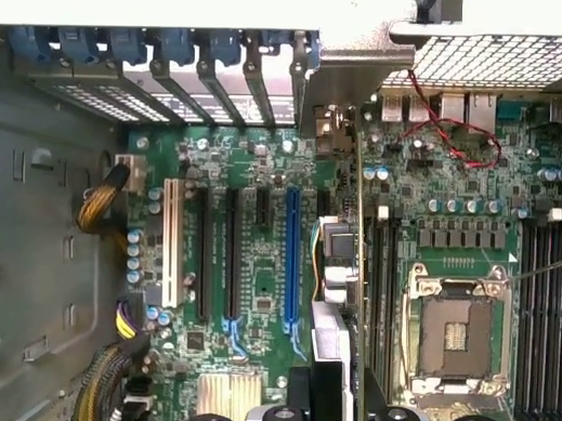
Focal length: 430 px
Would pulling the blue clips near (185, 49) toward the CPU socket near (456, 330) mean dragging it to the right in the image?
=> Yes
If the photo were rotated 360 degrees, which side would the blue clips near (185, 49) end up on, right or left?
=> Left
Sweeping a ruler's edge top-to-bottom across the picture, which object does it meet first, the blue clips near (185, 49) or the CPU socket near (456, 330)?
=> The blue clips
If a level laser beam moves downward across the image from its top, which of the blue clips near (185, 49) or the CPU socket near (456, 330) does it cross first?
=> The blue clips
